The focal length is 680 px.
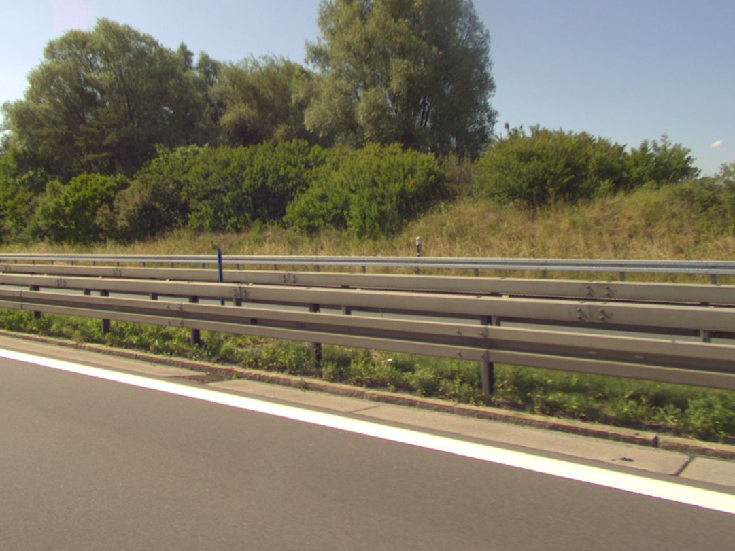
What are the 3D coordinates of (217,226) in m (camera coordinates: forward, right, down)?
(36.45, -8.26, -2.59)

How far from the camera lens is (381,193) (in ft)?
99.2

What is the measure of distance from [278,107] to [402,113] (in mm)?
19532

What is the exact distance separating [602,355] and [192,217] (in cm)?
3458

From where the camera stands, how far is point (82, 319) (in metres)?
10.6

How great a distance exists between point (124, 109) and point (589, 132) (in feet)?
102

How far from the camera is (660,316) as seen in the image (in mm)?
5646

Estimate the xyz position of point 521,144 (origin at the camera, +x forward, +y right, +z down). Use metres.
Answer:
(27.87, 5.99, -5.10)

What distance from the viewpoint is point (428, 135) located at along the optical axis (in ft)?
150

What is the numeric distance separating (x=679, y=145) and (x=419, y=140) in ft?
64.5

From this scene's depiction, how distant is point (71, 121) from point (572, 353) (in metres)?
48.3

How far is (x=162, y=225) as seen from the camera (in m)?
38.5

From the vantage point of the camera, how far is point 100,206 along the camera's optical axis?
4074 centimetres

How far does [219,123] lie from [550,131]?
1346 inches

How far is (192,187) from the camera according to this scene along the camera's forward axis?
38087 millimetres

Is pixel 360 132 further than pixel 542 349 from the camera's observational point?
Yes

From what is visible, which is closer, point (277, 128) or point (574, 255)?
point (574, 255)

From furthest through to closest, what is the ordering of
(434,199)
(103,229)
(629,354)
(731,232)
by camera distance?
(103,229) > (434,199) > (731,232) > (629,354)

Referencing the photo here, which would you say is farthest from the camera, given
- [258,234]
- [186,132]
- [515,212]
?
[186,132]

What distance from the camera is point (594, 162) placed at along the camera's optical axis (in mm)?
26903

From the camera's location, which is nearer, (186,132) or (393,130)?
(393,130)

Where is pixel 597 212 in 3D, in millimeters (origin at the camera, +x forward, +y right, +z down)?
(25201, 7952, -2190)

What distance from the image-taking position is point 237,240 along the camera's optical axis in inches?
1334
